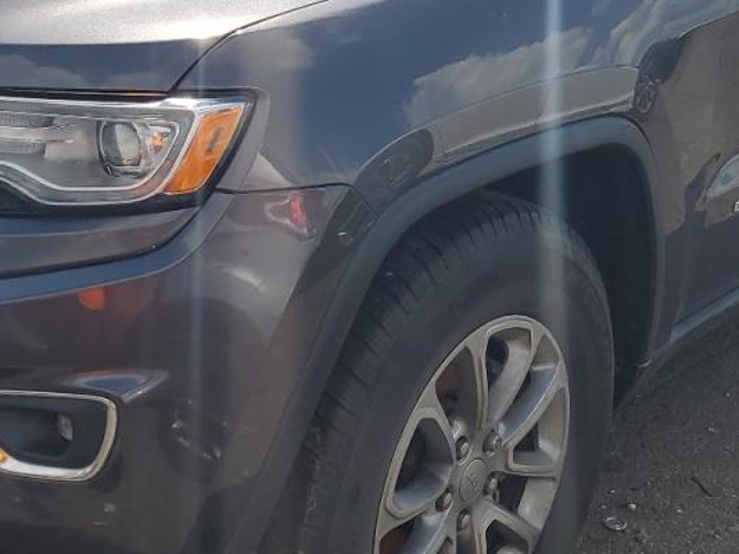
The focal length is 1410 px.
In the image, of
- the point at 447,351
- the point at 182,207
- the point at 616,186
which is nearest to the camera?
the point at 182,207

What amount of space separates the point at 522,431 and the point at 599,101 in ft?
1.84

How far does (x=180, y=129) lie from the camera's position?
1.77m

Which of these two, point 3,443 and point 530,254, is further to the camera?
point 530,254

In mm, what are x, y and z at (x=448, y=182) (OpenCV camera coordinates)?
(114, -138, 2053)

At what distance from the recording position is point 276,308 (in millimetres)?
1818

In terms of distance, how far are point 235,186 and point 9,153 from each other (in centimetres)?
29

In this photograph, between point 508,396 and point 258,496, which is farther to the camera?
point 508,396

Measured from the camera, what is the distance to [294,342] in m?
1.85

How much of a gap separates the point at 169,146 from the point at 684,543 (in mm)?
1780

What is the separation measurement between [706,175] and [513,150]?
70cm

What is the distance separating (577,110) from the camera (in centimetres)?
229

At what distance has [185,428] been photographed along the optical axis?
1789 millimetres

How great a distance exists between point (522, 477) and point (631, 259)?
1.55ft

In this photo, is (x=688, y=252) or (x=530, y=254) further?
(x=688, y=252)

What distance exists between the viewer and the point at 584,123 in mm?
2314

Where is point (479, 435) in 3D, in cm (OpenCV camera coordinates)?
(17, 25, 232)

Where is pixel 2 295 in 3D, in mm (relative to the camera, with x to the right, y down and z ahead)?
(-451, 23, 1725)

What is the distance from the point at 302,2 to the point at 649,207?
2.96ft

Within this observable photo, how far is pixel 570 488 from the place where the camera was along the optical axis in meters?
2.56

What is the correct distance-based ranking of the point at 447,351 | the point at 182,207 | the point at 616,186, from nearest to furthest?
the point at 182,207
the point at 447,351
the point at 616,186

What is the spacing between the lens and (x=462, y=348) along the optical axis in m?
2.20

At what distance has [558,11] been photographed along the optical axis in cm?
227
